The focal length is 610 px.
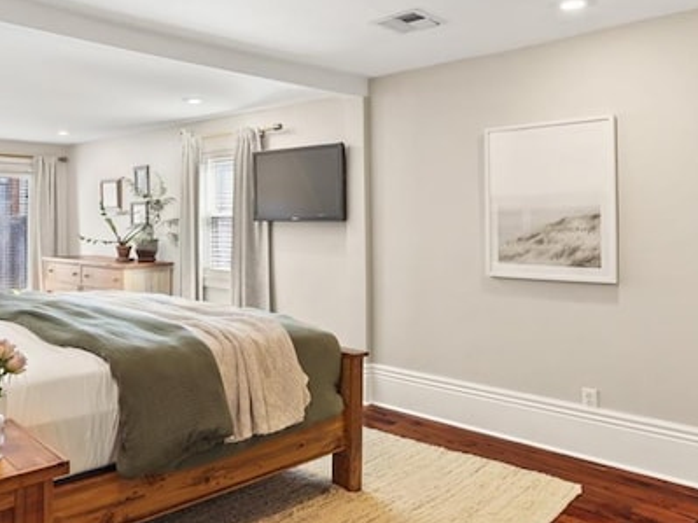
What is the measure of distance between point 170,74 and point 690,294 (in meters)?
3.42

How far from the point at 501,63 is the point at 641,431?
7.49ft

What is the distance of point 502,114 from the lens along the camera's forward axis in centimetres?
382

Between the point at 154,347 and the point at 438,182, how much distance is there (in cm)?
239

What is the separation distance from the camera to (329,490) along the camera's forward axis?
3.02 meters

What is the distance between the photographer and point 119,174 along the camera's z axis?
6.90 m

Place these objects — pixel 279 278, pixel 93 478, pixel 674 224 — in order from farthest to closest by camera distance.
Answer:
pixel 279 278
pixel 674 224
pixel 93 478

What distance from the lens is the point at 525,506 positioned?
2919 millimetres

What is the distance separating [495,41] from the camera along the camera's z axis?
11.8ft

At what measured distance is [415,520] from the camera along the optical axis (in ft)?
9.00

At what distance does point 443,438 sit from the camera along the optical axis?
3846mm

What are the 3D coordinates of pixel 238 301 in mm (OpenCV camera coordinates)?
(-977, 352, 5312)

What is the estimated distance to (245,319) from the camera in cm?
296

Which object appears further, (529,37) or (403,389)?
(403,389)

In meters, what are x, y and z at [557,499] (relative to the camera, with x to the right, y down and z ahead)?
(1.00, 1.14, 3.00)

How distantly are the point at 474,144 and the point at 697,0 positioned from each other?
1.40 meters

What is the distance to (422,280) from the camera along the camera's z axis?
14.0ft

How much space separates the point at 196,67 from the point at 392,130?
1485 millimetres

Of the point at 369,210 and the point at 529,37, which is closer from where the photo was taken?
the point at 529,37

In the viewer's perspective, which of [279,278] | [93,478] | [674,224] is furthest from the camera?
[279,278]

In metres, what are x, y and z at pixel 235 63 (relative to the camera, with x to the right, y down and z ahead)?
(-0.69, -1.20, 3.61)

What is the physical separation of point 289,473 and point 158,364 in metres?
1.22
